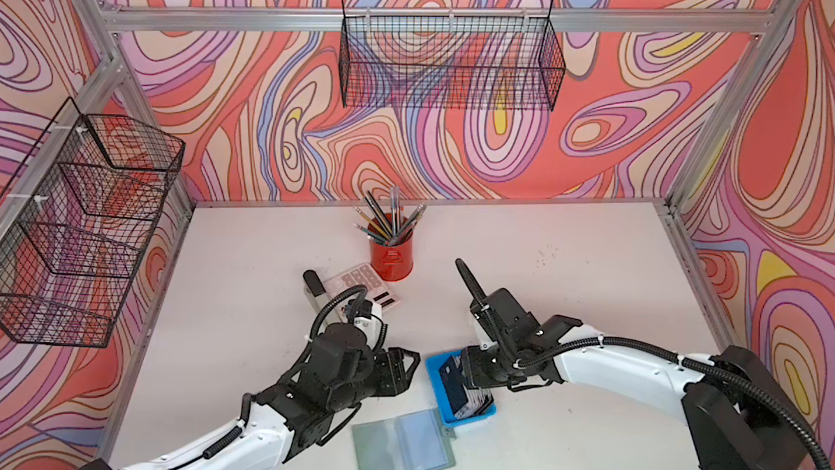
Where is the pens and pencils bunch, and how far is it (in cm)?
(390, 229), 106.4 cm
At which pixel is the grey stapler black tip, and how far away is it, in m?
(309, 276), 1.037 m
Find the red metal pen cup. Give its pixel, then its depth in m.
(390, 263), 1.044 m
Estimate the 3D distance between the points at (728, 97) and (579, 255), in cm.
43.8
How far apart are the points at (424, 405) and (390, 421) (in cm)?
6.6
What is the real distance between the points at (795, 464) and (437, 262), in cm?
74.6
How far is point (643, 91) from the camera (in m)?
1.066
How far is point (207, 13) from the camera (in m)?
0.927
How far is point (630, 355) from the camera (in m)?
0.565
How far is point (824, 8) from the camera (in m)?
0.850
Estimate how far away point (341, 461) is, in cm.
84.8
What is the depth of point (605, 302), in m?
1.067
